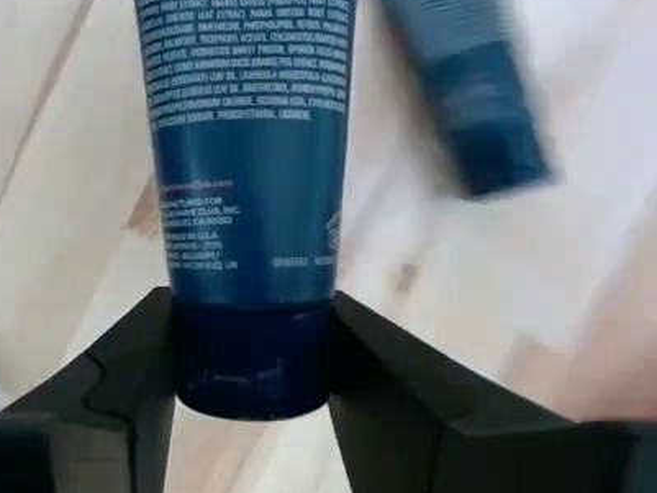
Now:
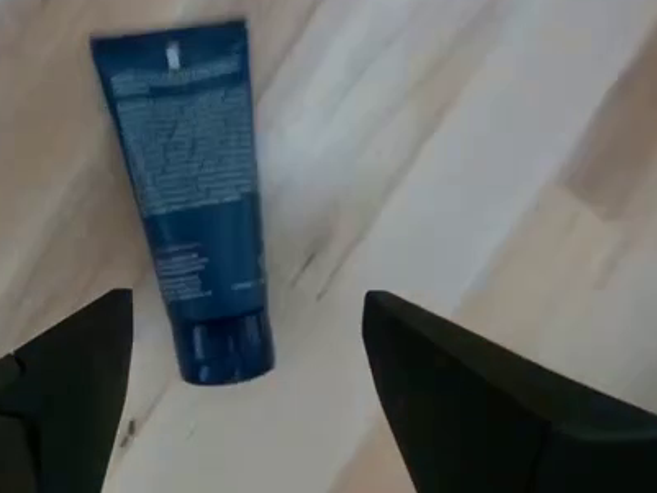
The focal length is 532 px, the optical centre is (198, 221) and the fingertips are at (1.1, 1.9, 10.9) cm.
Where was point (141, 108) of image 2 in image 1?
out of view
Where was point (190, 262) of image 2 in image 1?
[481, 92]
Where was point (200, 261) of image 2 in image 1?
[490, 88]
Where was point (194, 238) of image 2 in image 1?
[479, 70]
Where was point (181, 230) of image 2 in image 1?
[463, 66]
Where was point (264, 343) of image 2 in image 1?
[536, 148]
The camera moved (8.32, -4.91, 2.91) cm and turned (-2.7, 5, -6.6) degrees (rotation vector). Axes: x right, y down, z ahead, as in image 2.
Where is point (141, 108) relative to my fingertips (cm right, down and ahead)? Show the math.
In image 1: out of view, so can't triangulate
Depth ≈ 15.1 cm
Right of the camera = (x − centre x) × depth ÷ focal length = (141 − 198) × 15.1 ÷ 532 = -1.6 cm
Down from the camera = (y − centre y) × depth ÷ focal length = (108 − 221) × 15.1 ÷ 532 = -3.2 cm
From the fingertips = (right, down, depth) − fingertips = (-1.6, -3.2, 15.1) − (1.1, 1.9, 10.9) = (-2.7, -5.1, 4.2) cm
Between the fingers? no
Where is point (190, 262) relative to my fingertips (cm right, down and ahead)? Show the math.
In image 1: (481, 92)
Lens distortion: small
With the camera's turn undone = (481, 92) rotated by (2.7, -5, 6.6) degrees = (440, 101)
Disparity in x = 440 − 190 = 250 px
Pixels from centre = 440 − 198 = 242 px
Depth = (focal length × move right − pixels from centre × move ahead) ÷ disparity = (532 × 8.32 − 242 × 2.91) ÷ 250 = (4426.24 − 704.22) ÷ 250 = 3722.02 ÷ 250 = 14.9 cm
Right of the camera = (x − centre x) × depth ÷ focal length = (190 − 198) × 14.9 ÷ 532 = -0.2 cm
Down from the camera = (y − centre y) × depth ÷ focal length = (262 − 221) × 14.9 ÷ 532 = 1.1 cm
From the fingertips = (right, down, depth) − fingertips = (-0.2, 1.1, 14.9) − (1.1, 1.9, 10.9) = (-1.3, -0.8, 4.0) cm
Between the fingers? no
